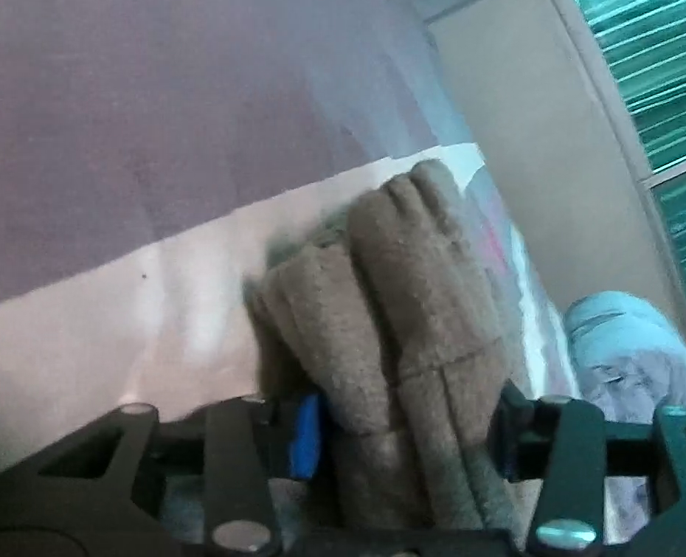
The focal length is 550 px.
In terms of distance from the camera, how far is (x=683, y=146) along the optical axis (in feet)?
5.104

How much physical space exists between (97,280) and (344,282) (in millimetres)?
61

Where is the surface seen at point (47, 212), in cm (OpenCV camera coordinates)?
(-4.9, -1.0, 8.1)

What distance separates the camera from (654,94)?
153.7cm

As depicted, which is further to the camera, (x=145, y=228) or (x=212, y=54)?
(x=212, y=54)

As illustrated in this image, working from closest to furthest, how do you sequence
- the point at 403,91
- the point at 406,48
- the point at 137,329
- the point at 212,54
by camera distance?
1. the point at 137,329
2. the point at 212,54
3. the point at 403,91
4. the point at 406,48

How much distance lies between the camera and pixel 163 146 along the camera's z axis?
0.117 metres

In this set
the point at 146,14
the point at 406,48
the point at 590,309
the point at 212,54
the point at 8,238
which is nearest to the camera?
the point at 8,238

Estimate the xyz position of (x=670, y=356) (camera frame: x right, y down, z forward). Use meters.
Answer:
(0.601, 0.155, 0.880)

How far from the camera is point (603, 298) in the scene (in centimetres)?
126.2

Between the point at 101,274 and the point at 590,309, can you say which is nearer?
the point at 101,274

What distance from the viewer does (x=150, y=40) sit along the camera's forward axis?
0.123m

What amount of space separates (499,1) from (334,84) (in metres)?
1.539

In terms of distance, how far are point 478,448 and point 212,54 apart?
13.1 centimetres

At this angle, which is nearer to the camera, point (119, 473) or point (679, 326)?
point (119, 473)

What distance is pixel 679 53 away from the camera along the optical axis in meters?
1.471

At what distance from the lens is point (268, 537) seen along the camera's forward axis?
0.207ft

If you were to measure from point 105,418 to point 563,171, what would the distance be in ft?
5.707

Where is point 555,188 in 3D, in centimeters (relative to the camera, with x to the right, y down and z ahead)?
(67.3, -28.4, 163.9)

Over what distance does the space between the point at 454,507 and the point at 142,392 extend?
7.3 centimetres

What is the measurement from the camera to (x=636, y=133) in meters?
1.544

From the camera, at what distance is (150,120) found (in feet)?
0.377

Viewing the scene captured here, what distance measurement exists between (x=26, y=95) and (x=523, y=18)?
1.736 metres
